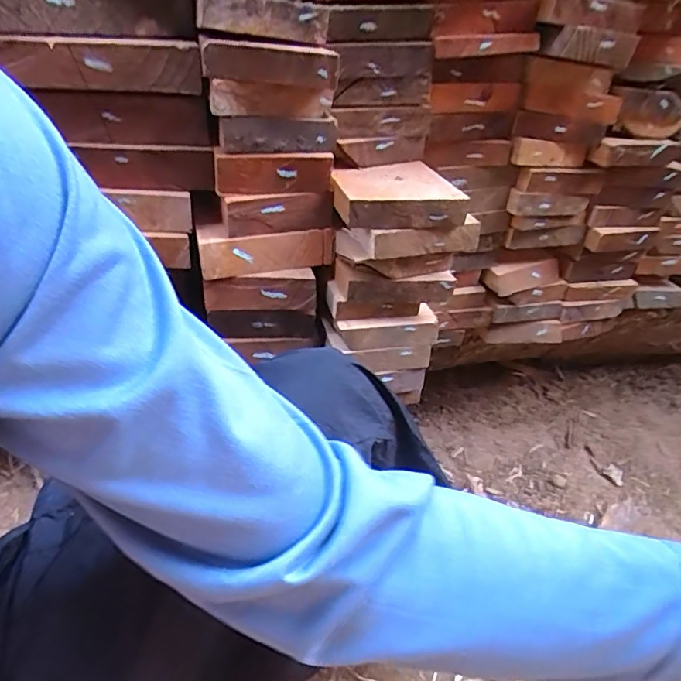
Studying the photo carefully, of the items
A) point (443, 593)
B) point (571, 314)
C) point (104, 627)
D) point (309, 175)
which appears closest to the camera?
point (443, 593)

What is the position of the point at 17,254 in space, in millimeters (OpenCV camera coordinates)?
(-109, -29, 174)

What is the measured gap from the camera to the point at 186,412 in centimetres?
20.4

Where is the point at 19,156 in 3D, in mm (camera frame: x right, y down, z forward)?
(-110, -63, 177)

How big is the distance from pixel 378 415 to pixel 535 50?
495 millimetres

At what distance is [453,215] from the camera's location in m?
0.529

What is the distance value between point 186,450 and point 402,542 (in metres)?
0.114

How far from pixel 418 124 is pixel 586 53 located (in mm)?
228

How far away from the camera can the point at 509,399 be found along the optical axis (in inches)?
40.15

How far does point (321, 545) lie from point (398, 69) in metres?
0.515

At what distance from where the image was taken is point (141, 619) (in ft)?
1.052

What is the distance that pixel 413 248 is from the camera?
0.542 m

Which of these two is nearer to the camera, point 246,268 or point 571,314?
point 246,268

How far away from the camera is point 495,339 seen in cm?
80.8

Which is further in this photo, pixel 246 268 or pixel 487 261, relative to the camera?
pixel 487 261

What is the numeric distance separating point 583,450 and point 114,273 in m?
0.944

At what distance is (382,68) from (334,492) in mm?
492

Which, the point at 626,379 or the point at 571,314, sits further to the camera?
the point at 626,379

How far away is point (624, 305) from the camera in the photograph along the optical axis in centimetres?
84.6

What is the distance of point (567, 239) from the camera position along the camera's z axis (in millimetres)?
754

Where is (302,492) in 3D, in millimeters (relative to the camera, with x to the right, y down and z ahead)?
(-17, 68, 232)

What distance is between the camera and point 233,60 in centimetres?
45.4

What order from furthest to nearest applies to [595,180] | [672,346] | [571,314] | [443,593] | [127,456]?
1. [672,346]
2. [571,314]
3. [595,180]
4. [443,593]
5. [127,456]
